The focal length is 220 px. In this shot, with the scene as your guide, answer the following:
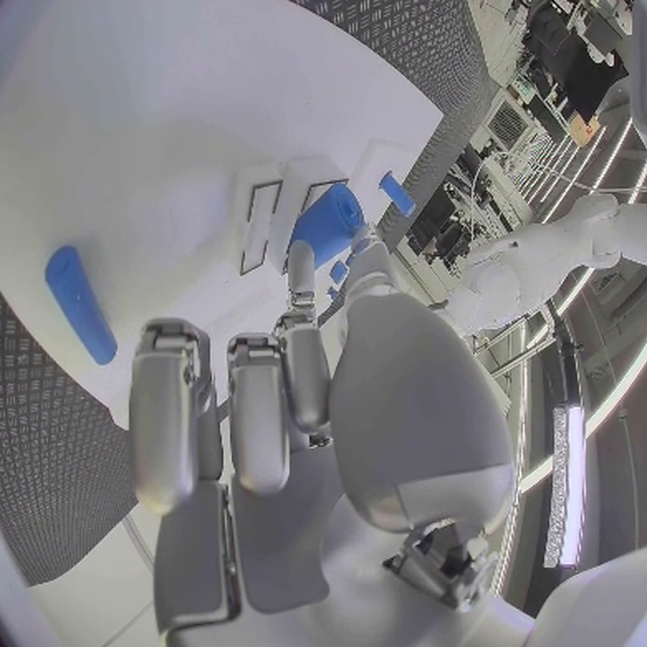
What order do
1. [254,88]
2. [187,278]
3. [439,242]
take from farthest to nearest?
[439,242], [187,278], [254,88]

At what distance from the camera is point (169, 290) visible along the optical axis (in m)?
0.111

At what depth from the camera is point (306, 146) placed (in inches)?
4.60

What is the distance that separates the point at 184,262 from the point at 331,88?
0.112m

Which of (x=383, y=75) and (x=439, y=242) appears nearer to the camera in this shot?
(x=383, y=75)

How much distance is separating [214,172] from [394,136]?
0.567ft

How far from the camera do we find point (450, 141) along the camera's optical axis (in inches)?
12.71

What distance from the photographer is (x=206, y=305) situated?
14.8 cm

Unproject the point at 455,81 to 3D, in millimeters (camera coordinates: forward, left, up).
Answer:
(173, -154, 234)

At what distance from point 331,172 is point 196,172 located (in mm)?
84

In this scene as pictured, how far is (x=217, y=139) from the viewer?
0.077 metres

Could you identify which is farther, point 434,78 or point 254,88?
point 434,78

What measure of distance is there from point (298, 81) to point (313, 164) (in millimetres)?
46

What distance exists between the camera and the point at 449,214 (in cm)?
147.5

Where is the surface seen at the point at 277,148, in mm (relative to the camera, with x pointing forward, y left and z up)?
(103, 26, 74)

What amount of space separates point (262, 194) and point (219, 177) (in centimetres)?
2.3

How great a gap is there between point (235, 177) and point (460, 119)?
40.7 centimetres

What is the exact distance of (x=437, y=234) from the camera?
1611mm

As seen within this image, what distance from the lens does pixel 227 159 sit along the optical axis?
0.087 meters

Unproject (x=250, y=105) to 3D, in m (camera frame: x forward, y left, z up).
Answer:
(0.075, 0.033, 0.074)

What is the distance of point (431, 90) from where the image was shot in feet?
0.524

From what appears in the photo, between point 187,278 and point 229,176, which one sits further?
point 187,278

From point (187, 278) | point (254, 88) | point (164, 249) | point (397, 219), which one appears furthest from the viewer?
point (397, 219)
